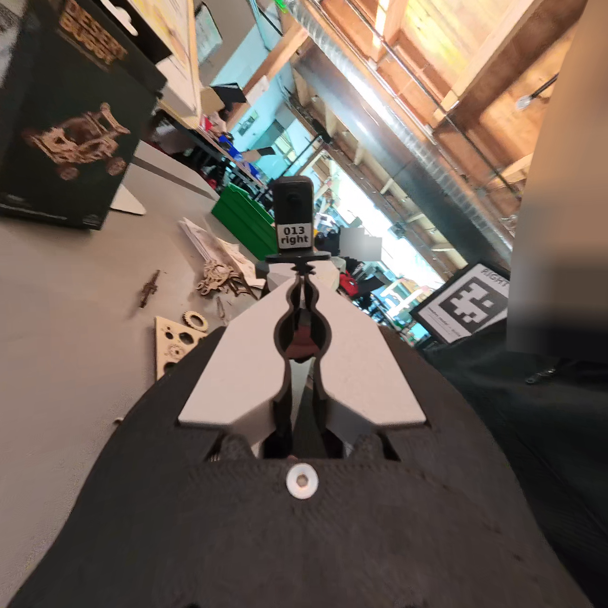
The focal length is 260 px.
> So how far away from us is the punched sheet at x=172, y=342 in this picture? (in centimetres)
The estimated depth of the punched sheet at x=172, y=342 from the camera is 25.8 centimetres.
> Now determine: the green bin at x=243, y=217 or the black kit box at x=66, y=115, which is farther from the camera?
Ranking the green bin at x=243, y=217 and the black kit box at x=66, y=115 by depth, the farther comes out as the green bin.
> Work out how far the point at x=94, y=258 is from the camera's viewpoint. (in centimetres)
From where the picture was taken, the point at x=94, y=258 is about 27.1 centimetres away.
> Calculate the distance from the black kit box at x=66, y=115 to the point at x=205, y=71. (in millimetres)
The vector from the black kit box at x=66, y=115 to the point at x=205, y=71 has a length of 6525 millimetres.
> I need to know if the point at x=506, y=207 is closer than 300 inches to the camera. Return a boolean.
True
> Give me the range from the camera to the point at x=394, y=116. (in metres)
The point at x=394, y=116 appears at a camera distance of 3.580 metres.
